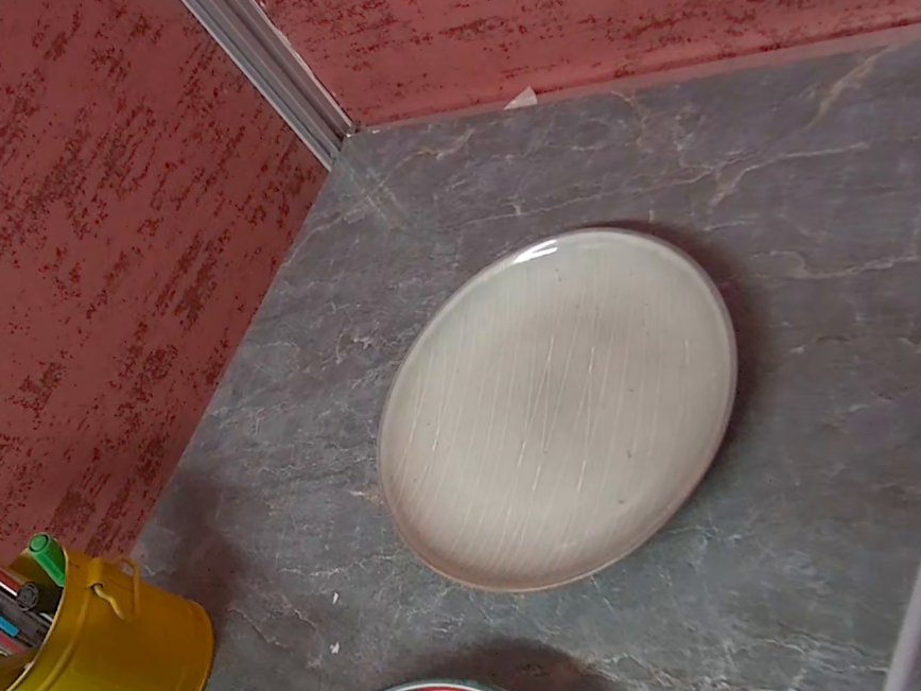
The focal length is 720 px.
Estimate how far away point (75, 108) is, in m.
0.566
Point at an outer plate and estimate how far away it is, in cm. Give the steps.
Location: (560, 401)
Endpoints: (416, 552), (699, 269)
Size in the image = sqrt((699 - 416)^2 + (552 - 269)^2) = 400 px
Physical size: about 20.0 cm
Depth = focal length * physical size / size in the image = 720 * 20.0 / 400 = 36.0 cm
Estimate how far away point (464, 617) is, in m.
0.379
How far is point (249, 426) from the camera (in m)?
0.573
